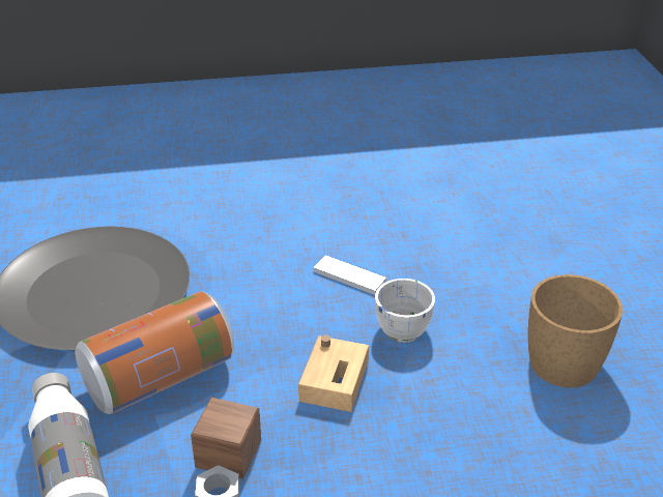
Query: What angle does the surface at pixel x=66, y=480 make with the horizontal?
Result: 7°.
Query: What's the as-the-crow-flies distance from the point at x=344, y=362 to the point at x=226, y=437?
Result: 0.14 meters.
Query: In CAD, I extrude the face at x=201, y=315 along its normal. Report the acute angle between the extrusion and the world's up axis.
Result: 23°.
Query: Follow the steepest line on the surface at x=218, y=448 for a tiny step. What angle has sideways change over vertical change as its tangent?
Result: 0°.
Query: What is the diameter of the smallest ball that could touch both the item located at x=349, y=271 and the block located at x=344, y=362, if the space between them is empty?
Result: 0.09 meters.
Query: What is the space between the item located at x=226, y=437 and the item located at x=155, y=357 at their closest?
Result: 0.05 meters.
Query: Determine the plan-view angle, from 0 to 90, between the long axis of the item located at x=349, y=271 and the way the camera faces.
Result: 59°.
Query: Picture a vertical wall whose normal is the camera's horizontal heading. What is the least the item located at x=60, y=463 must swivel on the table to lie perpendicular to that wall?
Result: 22°.
